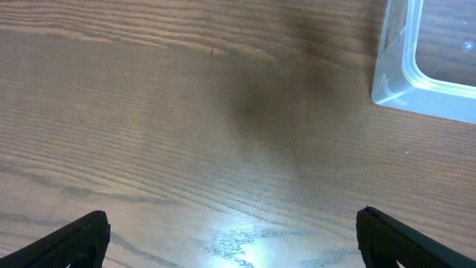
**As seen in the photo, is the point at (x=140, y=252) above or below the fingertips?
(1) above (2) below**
2

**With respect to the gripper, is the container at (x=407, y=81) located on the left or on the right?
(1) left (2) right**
2

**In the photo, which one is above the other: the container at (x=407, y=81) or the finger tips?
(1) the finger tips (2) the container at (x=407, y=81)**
2

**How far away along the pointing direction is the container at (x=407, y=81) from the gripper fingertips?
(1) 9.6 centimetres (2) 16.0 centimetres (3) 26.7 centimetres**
1

